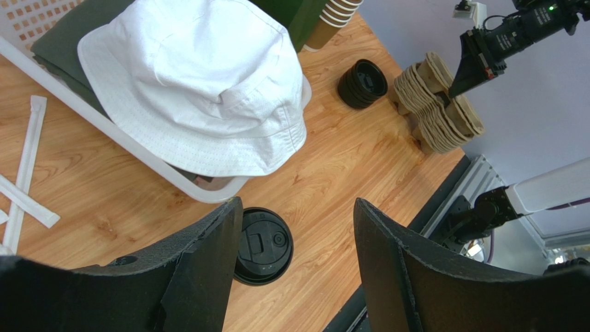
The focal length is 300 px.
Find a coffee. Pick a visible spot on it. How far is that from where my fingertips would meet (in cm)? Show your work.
Where the fingertips would meet: at (297, 207), depth ≈ 14.9 cm
Coffee: at (267, 246), depth ≈ 33.6 cm
Forward = object depth − fingertip depth = 33.6 − 14.9 = 18.7 cm
Right of the fingertips ≈ -3.5 cm
Down from the fingertips ≈ 6.8 cm
Total distance = √(forward² + right² + down²) = √(18.7² + (-3.5)² + 6.8²) = 20.2 cm
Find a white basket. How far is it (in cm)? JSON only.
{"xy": [138, 149], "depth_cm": 31.2}
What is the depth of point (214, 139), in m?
0.350
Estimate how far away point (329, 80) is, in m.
0.660
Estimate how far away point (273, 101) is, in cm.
30.7
